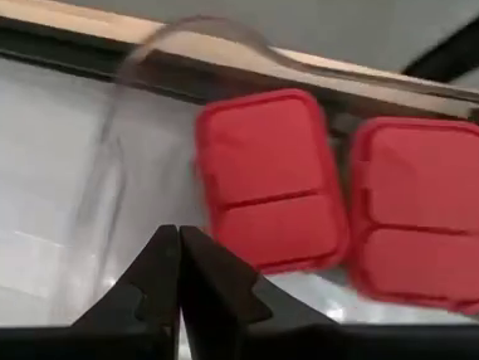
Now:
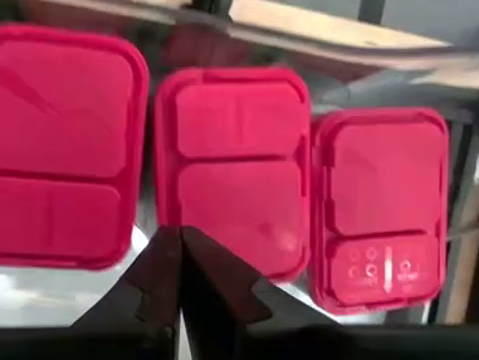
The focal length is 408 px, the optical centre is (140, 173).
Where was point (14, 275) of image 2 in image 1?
hidden
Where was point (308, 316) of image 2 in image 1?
on the gripper
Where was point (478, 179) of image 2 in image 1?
out of view
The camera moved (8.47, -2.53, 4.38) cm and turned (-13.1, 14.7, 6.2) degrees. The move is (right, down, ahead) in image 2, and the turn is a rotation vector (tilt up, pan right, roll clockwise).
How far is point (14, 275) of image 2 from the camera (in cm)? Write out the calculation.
In image 1: hidden, so can't triangulate
Depth by eye: about 19.9 cm
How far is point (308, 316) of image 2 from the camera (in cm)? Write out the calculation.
In image 1: it moves with the camera, so can't triangulate
Depth by eye: about 6.0 cm
